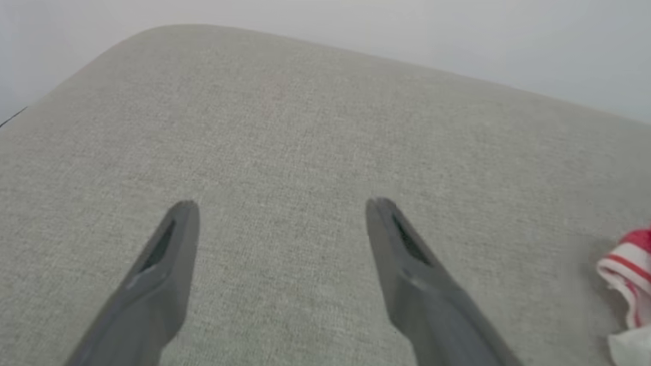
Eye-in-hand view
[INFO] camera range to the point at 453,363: 7 cm
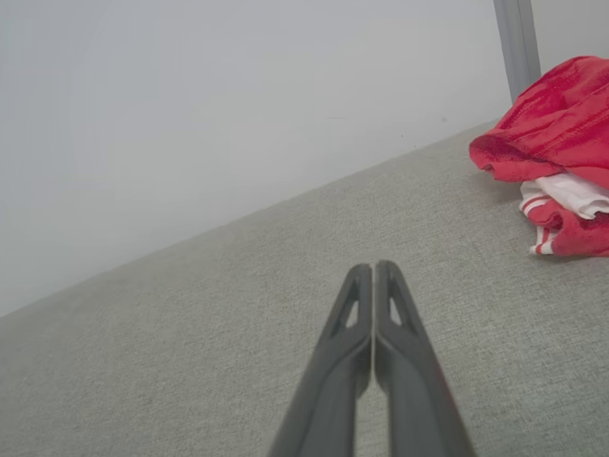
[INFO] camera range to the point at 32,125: 60 cm
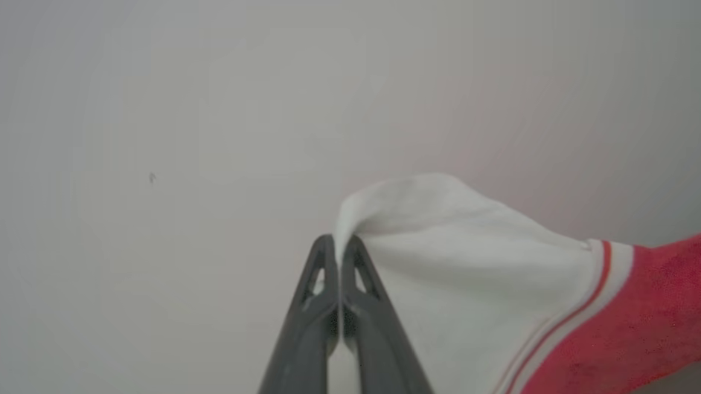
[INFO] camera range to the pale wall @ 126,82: 32 cm
